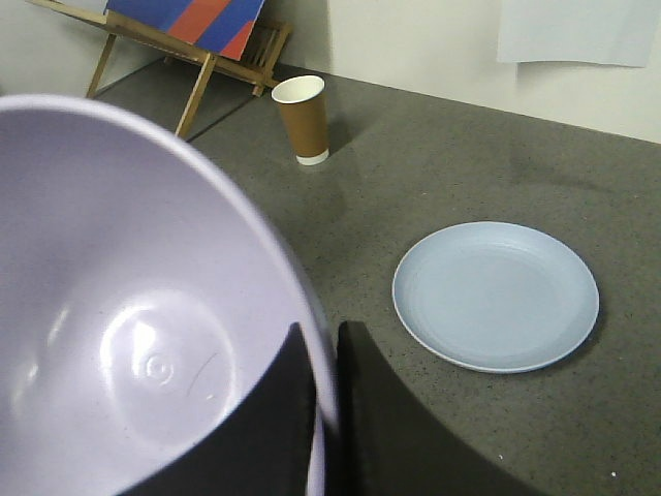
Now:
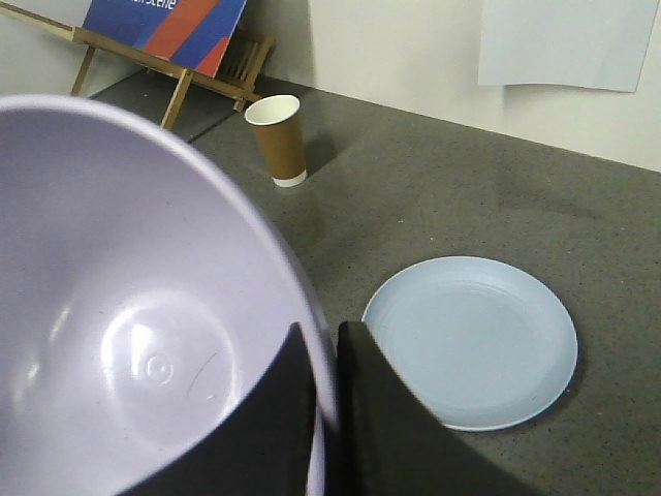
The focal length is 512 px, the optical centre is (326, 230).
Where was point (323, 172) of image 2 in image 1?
[345, 150]
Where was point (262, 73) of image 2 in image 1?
[279, 61]
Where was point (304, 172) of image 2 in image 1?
[326, 150]
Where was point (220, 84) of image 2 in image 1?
[242, 69]
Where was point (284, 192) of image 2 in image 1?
[308, 170]
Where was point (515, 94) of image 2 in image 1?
[531, 72]
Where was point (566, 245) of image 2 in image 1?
[582, 212]
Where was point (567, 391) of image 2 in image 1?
[589, 339]
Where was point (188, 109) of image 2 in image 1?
[210, 93]
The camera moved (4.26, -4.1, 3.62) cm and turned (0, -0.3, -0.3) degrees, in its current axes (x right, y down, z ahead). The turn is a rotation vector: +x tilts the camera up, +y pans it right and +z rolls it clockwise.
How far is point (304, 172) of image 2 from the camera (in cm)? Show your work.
Same point in image 1: (326, 150)
Lens distortion: small
With the camera's turn undone = (326, 150) rotated by (0, 0.3, 0.3) degrees = (329, 150)
Parallax in x = 329 - 304 = 25 px
Pixels from centre = 329 - 326 = 3 px
Depth = (focal length * move right - pixels from centre * move ahead) / parallax = (512 * 4.26 - 3 * 3.62) / 25 = (2181.12 - 10.86) / 25 = 2170.26 / 25 = 86.8 cm
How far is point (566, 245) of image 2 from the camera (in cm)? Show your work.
Same point in image 1: (582, 212)
Lens distortion: small
With the camera's turn undone = (582, 212) rotated by (0, 0.3, 0.3) degrees = (585, 213)
Parallax in y = 213 - 245 = -32 px
Pixels from centre = 213 - 230 = -17 px
Depth = (focal length * move down - pixels from centre * move ahead) / parallax = (512 * (-4.1) - (-17) * 3.62) / (-32) = (-2099.2 - (-61.54)) / (-32) = -2037.66 / (-32) = 63.7 cm
